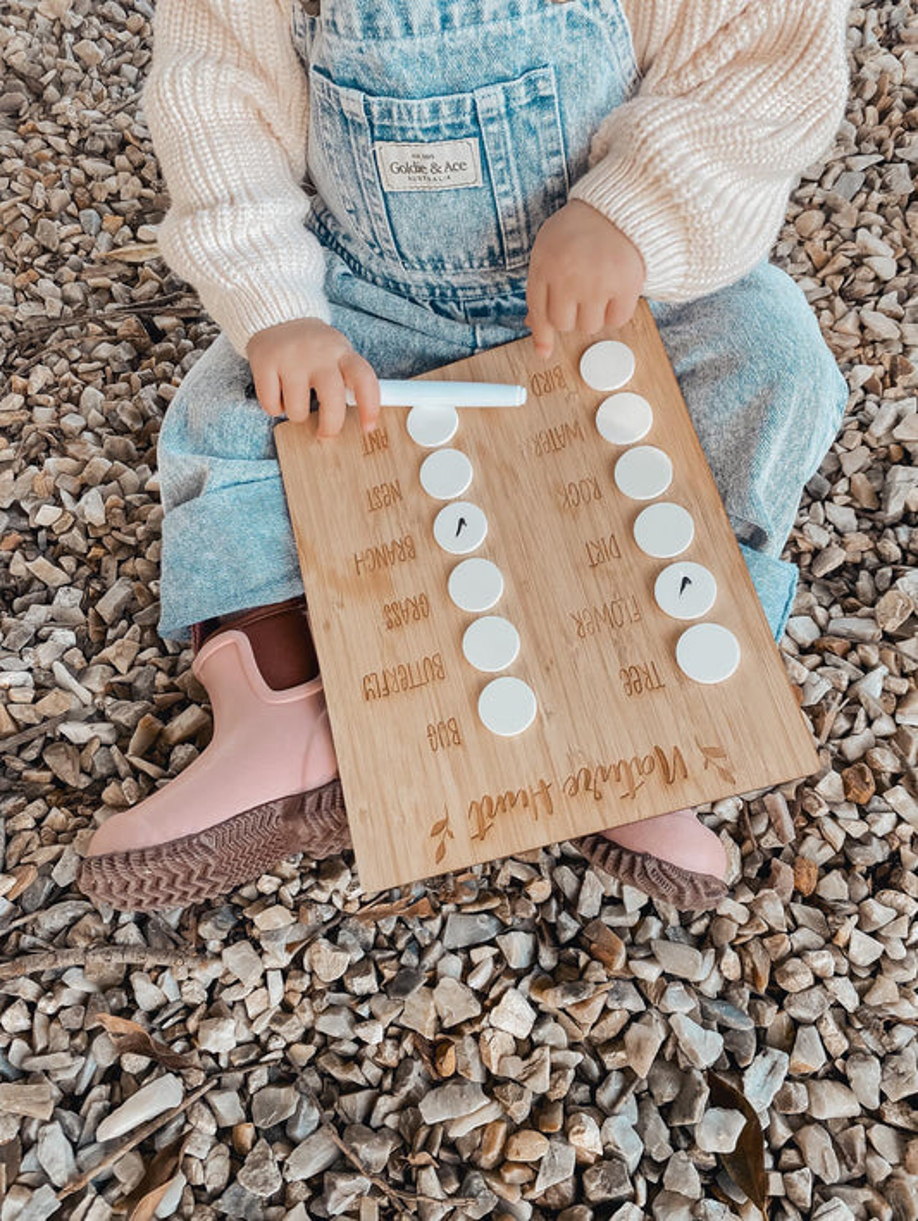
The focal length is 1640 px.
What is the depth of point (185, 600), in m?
0.90
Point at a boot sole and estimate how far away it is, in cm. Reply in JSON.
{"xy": [219, 853], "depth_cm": 86.2}
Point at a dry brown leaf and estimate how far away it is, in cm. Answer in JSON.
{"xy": [744, 1146], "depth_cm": 83.2}
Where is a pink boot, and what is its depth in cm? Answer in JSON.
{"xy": [235, 777], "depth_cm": 86.7}
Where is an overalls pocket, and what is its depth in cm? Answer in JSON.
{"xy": [443, 169], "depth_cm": 85.8}
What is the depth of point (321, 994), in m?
0.89
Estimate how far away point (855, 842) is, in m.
0.93
